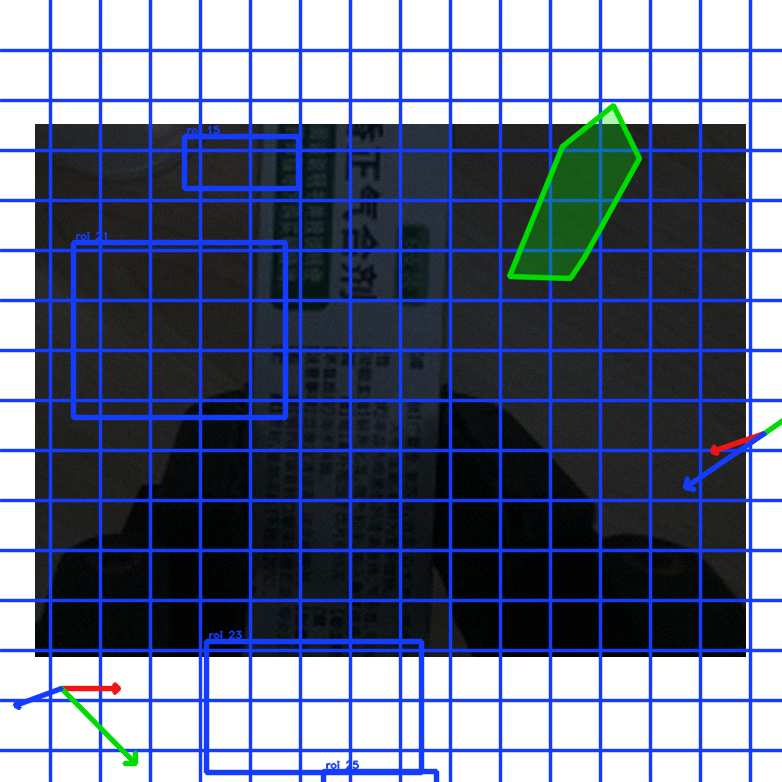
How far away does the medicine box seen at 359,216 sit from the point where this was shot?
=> 9.4 centimetres
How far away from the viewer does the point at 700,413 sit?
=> 20.6 centimetres
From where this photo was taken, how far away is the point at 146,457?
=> 18.2 centimetres
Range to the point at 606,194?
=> 20.1 centimetres
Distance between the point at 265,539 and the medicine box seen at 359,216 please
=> 4.6 centimetres
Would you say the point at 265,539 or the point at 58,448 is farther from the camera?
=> the point at 58,448
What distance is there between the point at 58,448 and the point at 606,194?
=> 16.8 centimetres
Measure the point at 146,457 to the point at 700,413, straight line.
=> 15.5 centimetres
